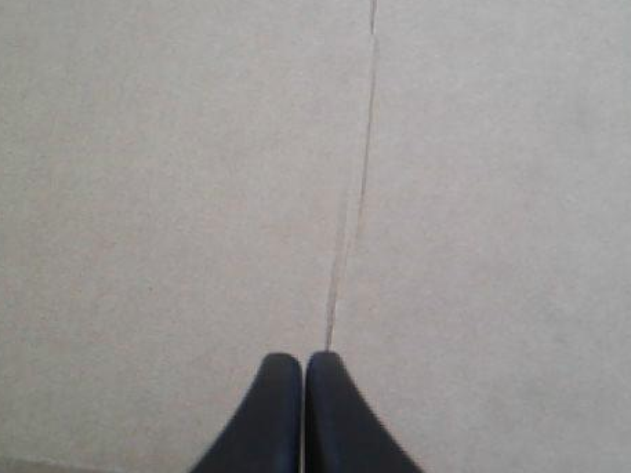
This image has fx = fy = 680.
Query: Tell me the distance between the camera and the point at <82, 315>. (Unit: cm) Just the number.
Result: 22.8
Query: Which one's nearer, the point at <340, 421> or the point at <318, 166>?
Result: point at <340, 421>
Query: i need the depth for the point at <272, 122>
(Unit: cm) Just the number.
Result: 25.1
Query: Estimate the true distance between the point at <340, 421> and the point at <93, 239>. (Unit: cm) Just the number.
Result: 16.6
